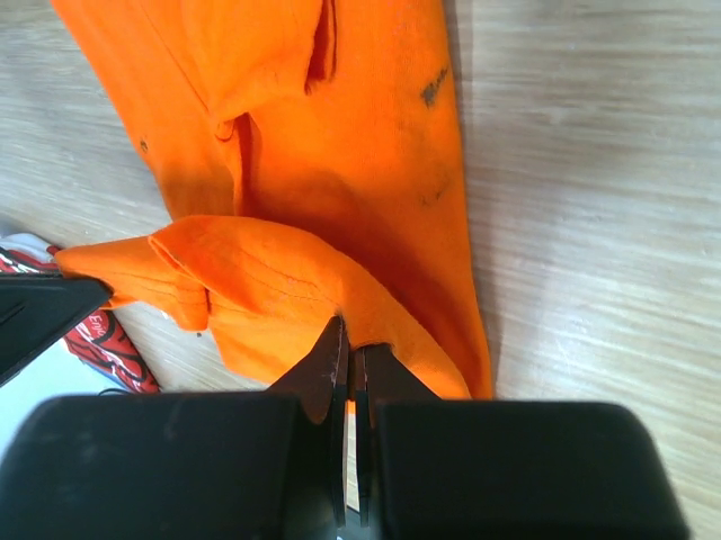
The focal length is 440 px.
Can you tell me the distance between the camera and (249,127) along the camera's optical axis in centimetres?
18.3

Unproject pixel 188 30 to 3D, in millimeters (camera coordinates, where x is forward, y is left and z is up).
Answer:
(163, 65, 89)

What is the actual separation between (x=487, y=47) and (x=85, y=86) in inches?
9.37

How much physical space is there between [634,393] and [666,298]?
0.169ft

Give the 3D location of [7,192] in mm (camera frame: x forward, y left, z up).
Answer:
(447, 363, 79)

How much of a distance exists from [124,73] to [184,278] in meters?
0.105

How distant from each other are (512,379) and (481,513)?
7.67 inches

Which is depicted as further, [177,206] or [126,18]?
[177,206]

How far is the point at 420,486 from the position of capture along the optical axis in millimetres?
31

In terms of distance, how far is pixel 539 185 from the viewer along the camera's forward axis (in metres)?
0.145

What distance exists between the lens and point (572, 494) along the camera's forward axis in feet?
0.099

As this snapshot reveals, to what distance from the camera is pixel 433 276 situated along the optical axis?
17.6 cm

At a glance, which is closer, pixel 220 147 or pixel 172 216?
pixel 220 147

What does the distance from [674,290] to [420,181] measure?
9.0 cm

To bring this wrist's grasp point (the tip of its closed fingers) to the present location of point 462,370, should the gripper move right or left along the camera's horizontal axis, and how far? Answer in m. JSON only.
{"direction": "right", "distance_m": 0.047}

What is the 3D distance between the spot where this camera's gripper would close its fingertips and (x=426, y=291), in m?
0.044

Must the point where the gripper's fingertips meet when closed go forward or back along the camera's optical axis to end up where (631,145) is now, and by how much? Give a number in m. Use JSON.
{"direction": "back", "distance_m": 0.026}

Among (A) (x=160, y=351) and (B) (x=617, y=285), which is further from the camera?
(A) (x=160, y=351)

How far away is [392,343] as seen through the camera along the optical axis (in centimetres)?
12.3

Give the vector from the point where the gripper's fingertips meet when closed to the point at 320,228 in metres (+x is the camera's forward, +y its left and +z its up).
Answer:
(0.043, 0.015, 0.036)

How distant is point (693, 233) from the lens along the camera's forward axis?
0.128 metres

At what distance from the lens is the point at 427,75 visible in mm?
134

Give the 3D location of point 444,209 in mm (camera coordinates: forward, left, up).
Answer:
(161, -30, 22)

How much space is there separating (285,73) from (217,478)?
140mm

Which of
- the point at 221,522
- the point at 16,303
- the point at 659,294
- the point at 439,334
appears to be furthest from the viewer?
the point at 16,303

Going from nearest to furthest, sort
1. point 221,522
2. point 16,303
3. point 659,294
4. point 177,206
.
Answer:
point 221,522
point 659,294
point 16,303
point 177,206

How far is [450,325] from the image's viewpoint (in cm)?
18.5
